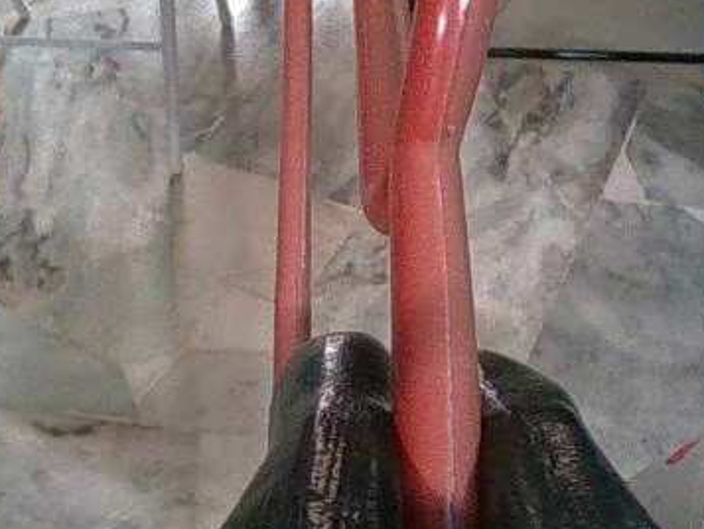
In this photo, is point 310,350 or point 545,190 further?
point 545,190

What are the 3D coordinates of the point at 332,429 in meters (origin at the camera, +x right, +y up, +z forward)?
(-0.002, -0.014, 0.067)

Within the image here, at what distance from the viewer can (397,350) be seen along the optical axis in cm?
8.0

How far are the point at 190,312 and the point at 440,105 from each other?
1.02 meters

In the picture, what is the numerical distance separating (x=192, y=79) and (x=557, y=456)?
1.42 meters

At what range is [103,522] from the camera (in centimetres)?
89.1

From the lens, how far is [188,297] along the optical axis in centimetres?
109.5

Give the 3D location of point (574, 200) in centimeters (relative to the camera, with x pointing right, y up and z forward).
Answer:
(33.1, 9.4, 119.9)

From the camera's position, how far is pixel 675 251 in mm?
1131

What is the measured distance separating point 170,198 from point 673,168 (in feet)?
2.52

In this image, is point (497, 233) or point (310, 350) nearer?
point (310, 350)

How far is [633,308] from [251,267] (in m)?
0.52

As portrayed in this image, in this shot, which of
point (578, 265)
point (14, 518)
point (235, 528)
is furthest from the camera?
point (578, 265)

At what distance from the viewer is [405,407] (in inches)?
2.92

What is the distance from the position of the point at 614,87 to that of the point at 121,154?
823 mm

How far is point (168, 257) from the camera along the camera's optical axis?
114.3 cm

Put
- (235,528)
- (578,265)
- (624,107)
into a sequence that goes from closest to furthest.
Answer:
(235,528) → (578,265) → (624,107)

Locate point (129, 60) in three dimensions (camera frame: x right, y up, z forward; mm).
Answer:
(-392, 359, 1457)

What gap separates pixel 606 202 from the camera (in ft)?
3.92

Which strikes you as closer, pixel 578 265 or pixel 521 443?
pixel 521 443

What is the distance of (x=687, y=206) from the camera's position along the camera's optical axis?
1.19m

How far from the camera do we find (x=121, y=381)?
3.312 feet

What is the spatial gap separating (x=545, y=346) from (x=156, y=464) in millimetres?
500
